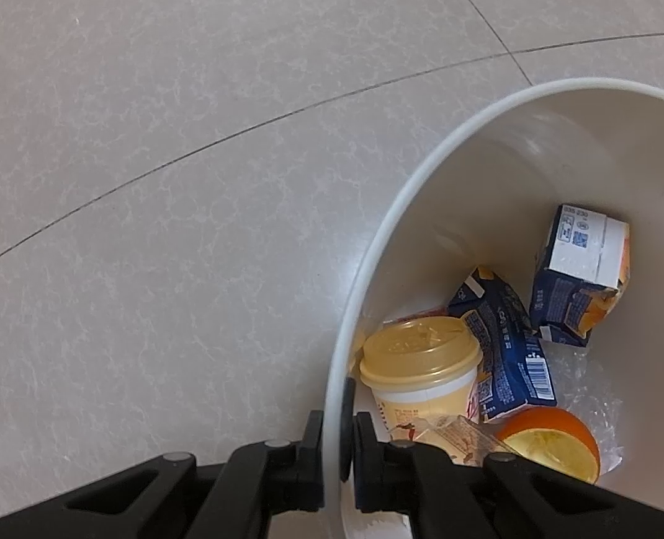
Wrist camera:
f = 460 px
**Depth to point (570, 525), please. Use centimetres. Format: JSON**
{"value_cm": 6.1}

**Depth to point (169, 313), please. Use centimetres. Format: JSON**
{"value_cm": 32.3}

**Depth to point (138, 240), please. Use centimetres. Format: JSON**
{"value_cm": 33.4}

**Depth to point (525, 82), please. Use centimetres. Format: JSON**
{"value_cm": 36.4}

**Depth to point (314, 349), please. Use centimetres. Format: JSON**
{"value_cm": 31.6}

